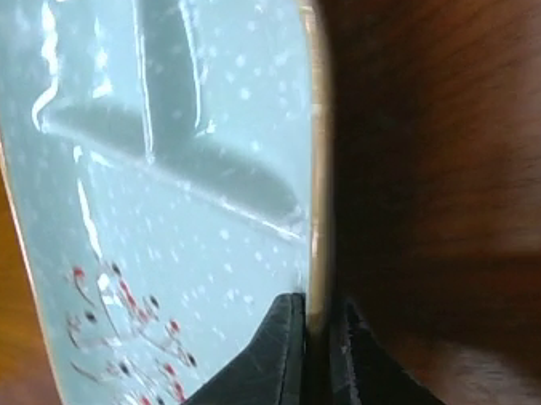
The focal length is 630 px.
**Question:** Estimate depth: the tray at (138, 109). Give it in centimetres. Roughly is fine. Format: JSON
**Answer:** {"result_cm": 18}

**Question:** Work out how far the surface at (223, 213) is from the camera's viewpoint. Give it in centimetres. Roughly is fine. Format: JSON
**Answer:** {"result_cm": 16}

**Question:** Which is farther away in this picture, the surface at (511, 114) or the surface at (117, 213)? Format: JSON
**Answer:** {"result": "surface at (117, 213)"}

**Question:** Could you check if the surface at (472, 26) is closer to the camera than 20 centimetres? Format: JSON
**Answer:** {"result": true}

